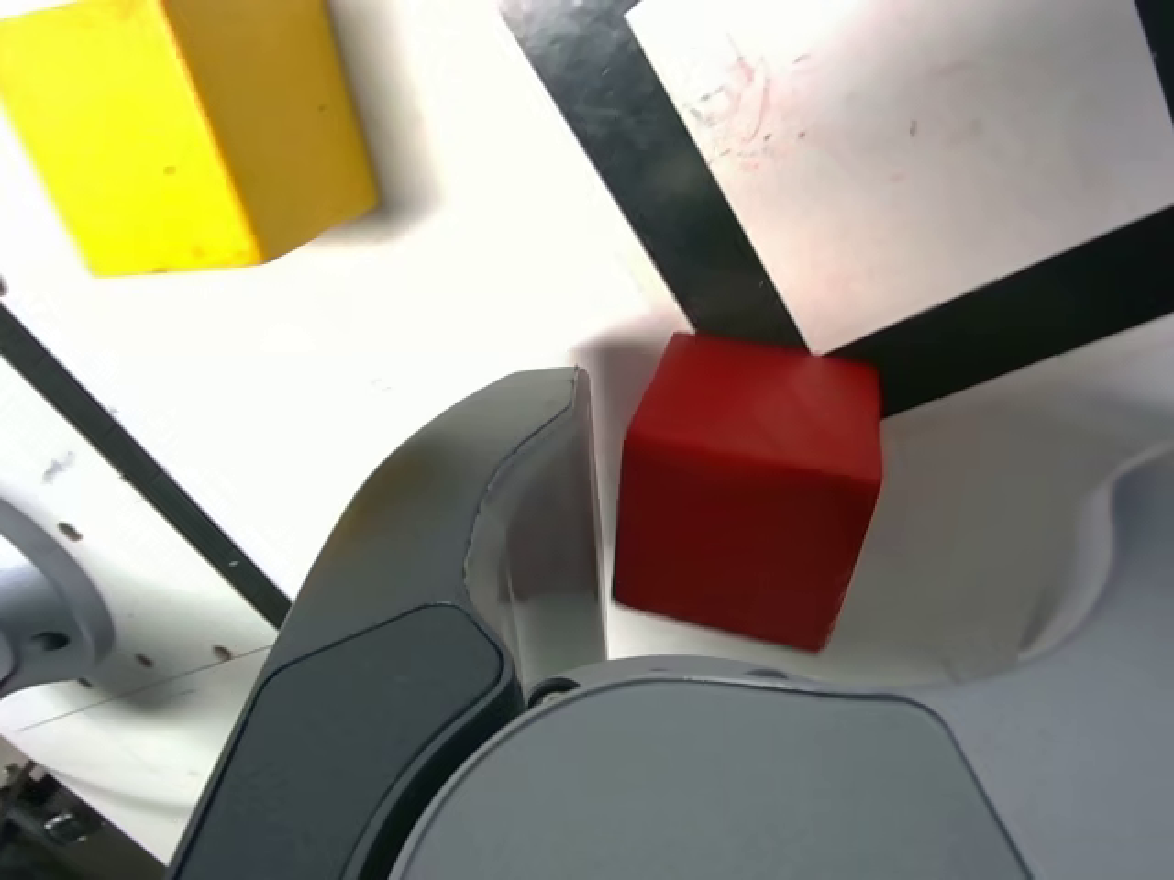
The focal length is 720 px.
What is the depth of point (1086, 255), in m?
0.116
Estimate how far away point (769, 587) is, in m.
0.115
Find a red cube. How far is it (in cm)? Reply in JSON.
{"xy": [747, 484], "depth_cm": 10.7}
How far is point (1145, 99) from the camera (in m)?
0.103
